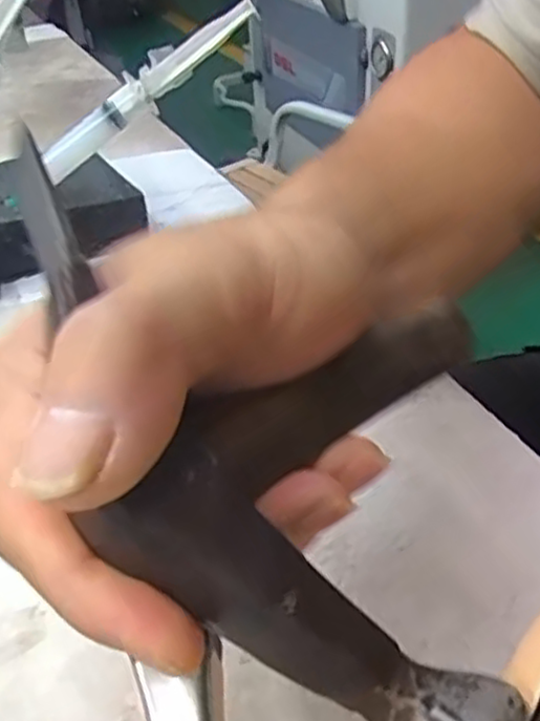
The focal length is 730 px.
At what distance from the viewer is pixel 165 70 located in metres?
0.39

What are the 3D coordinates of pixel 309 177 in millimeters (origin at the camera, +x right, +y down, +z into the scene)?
(12, -54, 224)

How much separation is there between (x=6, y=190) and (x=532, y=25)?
28.7cm

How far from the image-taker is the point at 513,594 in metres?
0.24

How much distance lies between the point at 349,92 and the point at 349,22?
0.13 m

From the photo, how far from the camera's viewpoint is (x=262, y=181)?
1.21 meters

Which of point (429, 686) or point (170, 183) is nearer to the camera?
point (429, 686)

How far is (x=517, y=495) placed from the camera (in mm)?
268

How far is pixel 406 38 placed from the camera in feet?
4.66

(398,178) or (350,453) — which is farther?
(398,178)

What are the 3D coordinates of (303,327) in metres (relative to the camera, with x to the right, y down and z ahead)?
(0.007, -0.007, 0.158)

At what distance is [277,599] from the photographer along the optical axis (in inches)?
5.11

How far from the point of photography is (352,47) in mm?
1514

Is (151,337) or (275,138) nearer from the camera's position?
(151,337)

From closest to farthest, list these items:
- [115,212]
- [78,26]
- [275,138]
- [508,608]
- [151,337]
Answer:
[151,337] < [508,608] < [115,212] < [275,138] < [78,26]

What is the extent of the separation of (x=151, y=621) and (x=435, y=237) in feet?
0.59

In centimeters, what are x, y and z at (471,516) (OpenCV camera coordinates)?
(7.2, 5.6, 26.1)

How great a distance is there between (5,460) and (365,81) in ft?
4.97

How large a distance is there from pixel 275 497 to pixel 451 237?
0.506ft

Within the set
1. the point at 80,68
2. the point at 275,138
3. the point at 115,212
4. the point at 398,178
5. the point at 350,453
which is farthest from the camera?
the point at 275,138

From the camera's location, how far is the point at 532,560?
0.24 metres

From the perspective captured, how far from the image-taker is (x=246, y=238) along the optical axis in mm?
155

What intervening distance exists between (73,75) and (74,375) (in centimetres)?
67.6
